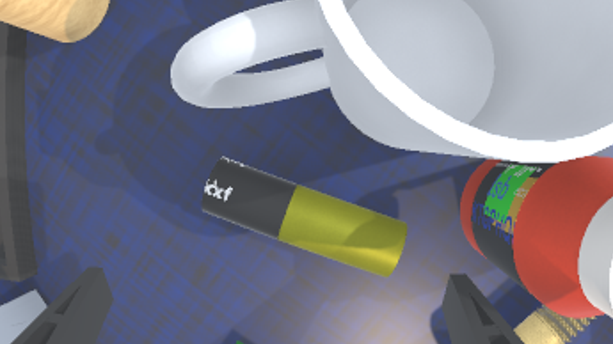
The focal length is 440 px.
1. Tell me whether the bottle at [587, 238] is closer to the camera than the battery at [304, 217]. Return a boolean.
True
2. Tell me whether the surface at [500, 109] is closer to the camera than the surface at [263, 288]. Return a boolean.
True
3. Tell me whether the surface at [15, 204] is closer to the camera than the surface at [583, 16]. Return a boolean.
False
